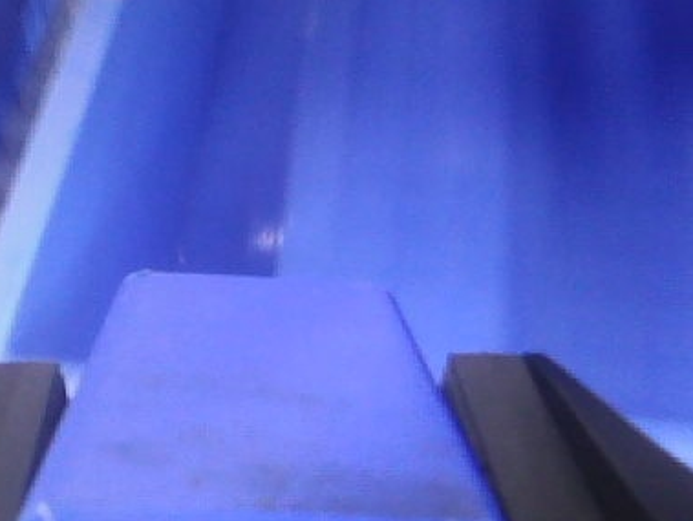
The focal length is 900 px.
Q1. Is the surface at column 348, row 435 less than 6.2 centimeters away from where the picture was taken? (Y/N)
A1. N

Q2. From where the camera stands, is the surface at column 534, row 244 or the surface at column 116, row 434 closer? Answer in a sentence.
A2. Pretty sure it's the surface at column 116, row 434.

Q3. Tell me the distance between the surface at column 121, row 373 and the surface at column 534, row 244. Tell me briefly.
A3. 43.2 centimeters

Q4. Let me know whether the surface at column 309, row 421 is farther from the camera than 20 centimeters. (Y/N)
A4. N

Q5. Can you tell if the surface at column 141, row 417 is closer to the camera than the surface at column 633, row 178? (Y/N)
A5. Y

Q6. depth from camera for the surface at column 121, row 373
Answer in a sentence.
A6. It's roughly 9.4 centimeters from the lens.

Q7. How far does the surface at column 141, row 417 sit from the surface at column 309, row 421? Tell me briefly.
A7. About 1.6 centimeters.

